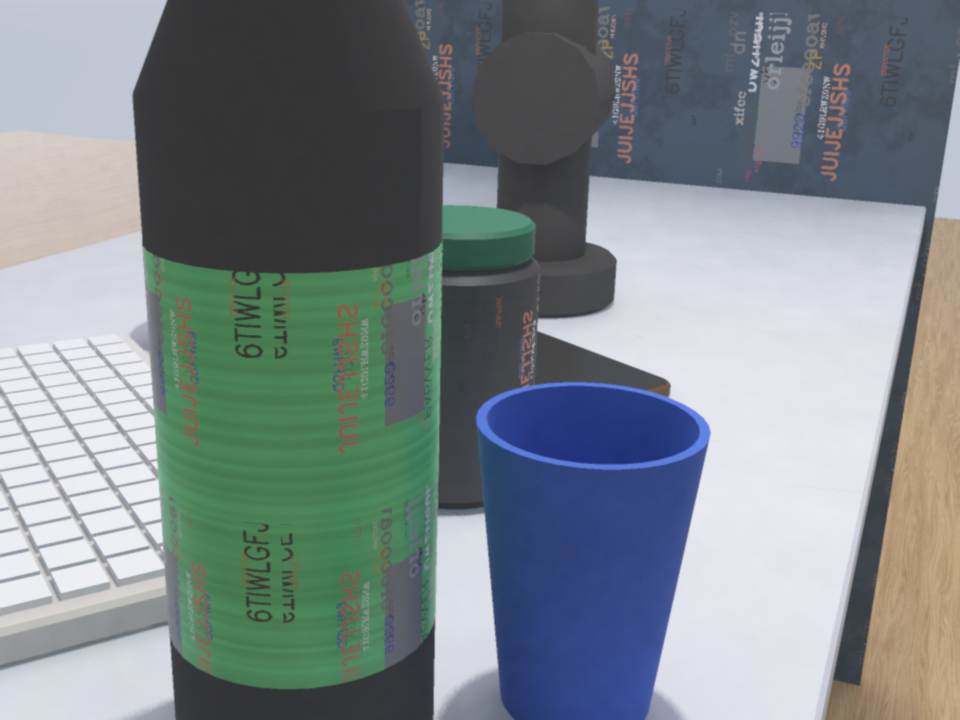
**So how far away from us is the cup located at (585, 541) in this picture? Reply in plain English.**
The distance from the camera to the cup located at (585, 541) is 302 mm.

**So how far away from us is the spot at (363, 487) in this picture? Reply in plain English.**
The distance from the camera to the spot at (363, 487) is 275 mm.

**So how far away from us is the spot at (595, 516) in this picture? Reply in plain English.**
The distance from the camera to the spot at (595, 516) is 299 mm.

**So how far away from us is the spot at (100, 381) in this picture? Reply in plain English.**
The distance from the camera to the spot at (100, 381) is 568 mm.

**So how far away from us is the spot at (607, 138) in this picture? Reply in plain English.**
The distance from the camera to the spot at (607, 138) is 1333 mm.

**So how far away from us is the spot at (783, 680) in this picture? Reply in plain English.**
The distance from the camera to the spot at (783, 680) is 365 mm.

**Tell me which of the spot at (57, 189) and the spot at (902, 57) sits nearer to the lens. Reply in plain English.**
Depth-wise, of the spot at (57, 189) and the spot at (902, 57), the nearer is the spot at (902, 57).

